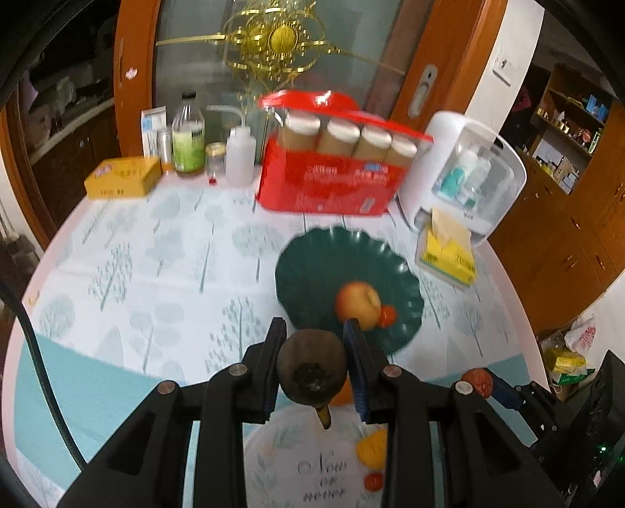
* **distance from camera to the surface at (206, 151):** 17.8 inches
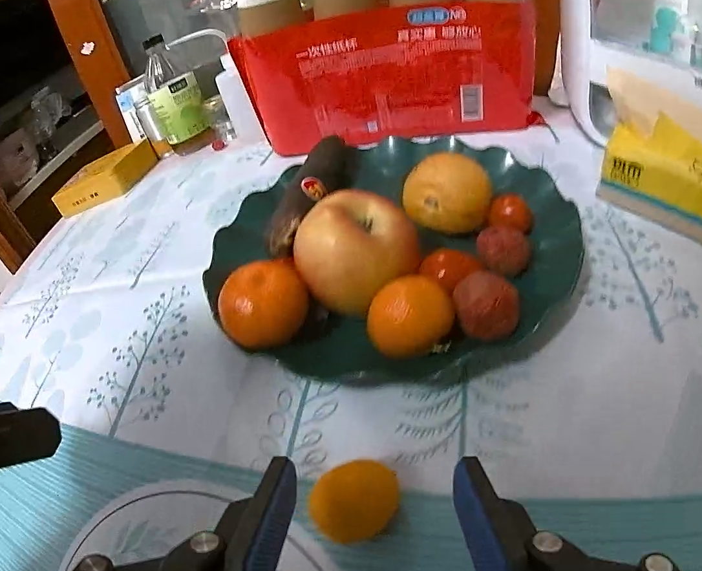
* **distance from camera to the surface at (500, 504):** 3.2 inches
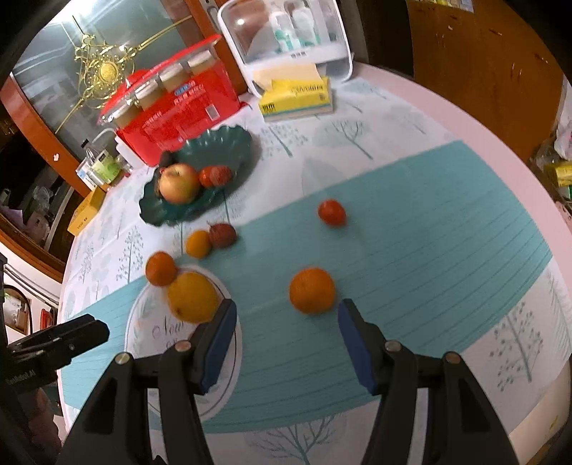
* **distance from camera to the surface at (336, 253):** 8.5 inches
